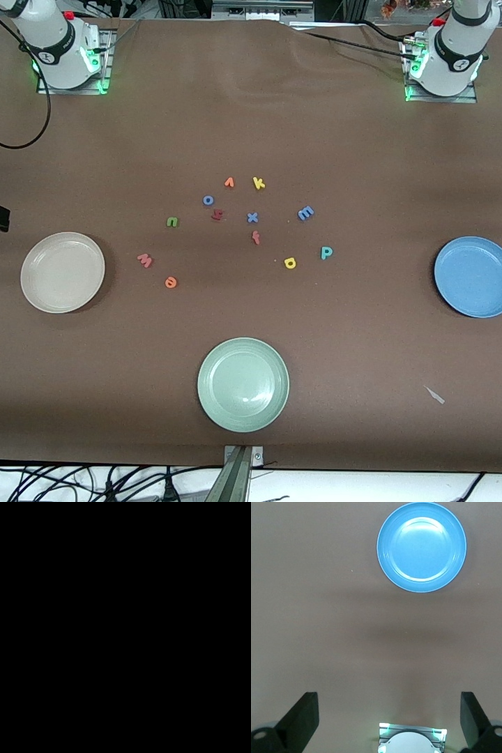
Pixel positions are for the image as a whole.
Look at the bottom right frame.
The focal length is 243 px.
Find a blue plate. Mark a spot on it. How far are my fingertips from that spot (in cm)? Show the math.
Where the fingertips would meet: pixel (390, 697), depth: about 16.4 cm
Blue plate: pixel (421, 547), depth: about 55.1 cm
Forward = object depth - fingertip depth = 55.1 - 16.4 = 38.7 cm
Right of the fingertips: about 4.8 cm
Down from the fingertips: about -19.6 cm
Total distance = sqrt(forward^2 + right^2 + down^2) = sqrt(38.7^2 + 4.8^2 + (-19.6)^2) = 43.6 cm
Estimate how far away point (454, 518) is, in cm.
51.8
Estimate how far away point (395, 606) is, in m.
0.595
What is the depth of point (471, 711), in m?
0.125
